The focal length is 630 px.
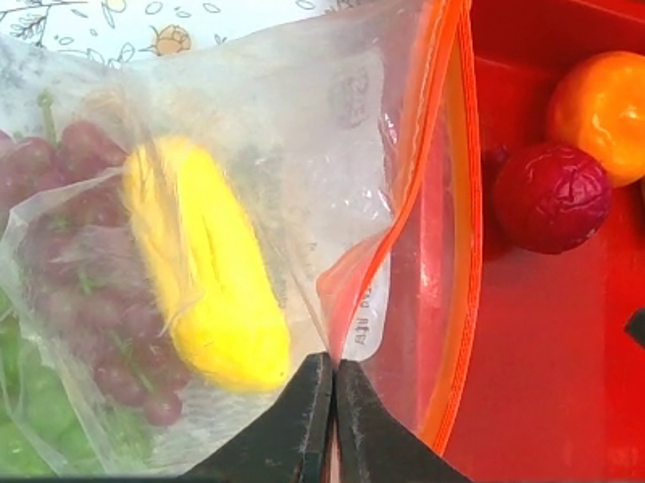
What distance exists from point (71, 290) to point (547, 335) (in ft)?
0.969

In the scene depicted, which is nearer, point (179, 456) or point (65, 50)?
point (179, 456)

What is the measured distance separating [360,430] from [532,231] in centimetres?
29.0

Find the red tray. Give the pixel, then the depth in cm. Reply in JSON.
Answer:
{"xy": [561, 372], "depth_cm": 41.6}

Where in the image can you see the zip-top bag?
(303,99)

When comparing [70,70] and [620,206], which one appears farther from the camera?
[620,206]

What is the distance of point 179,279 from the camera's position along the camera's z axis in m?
0.265

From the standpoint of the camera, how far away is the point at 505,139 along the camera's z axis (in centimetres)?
41.7

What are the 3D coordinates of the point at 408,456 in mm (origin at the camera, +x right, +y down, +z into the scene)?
(12, 29, 84)

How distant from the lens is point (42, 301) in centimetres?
28.4

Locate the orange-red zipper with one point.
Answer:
[468,179]

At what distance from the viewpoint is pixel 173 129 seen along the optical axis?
0.297m

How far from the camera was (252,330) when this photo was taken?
0.264 m

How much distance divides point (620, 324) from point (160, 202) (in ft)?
1.099

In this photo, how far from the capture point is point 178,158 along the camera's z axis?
277mm

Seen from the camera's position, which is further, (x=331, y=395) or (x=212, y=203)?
(x=212, y=203)

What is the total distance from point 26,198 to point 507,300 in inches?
11.15

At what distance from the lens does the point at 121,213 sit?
28.7 centimetres

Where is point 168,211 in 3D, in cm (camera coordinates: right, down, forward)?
(-6.5, -1.2, 27.2)

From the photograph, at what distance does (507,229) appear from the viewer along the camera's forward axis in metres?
0.375
